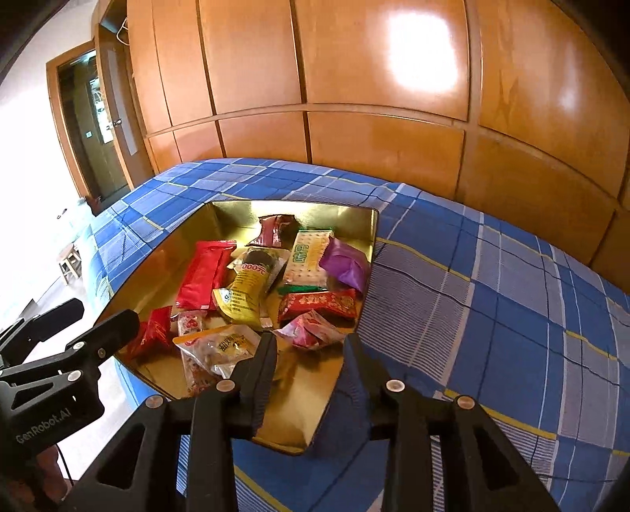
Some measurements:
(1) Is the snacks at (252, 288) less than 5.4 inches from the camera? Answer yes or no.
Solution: no
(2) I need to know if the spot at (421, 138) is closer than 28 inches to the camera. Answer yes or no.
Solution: yes
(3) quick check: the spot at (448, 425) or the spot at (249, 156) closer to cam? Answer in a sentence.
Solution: I'd say the spot at (448, 425).
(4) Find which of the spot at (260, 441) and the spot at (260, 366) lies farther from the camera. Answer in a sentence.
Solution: The spot at (260, 441) is more distant.
